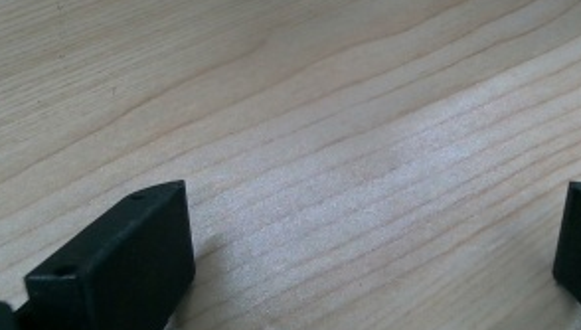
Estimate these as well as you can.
how about the spot at pixel (267,305), is it farther than 300 mm from the camera
Reply YES or NO.
NO

Looking at this photo, would you say the spot at pixel (427,103) is nearer to the camera than the spot at pixel (415,222)? Reply YES or NO.
NO

How far back from the lens is the spot at pixel (196,89) (millimeters)? Number only.
172

how far away is the spot at pixel (291,163) from the camera in this shot
Measure in millimeters. Number only.
152

I'd like the distance from the camera to the spot at pixel (538,293). Measure in millimeters. Number only.
122

I need the actual distance from the spot at pixel (196,89) to the spot at pixel (267,305), not the on-screen one. Measure in millimeters. Number only.
89

What depth does the camera see the spot at pixel (447,220) at (millimeters)? Number only.
137

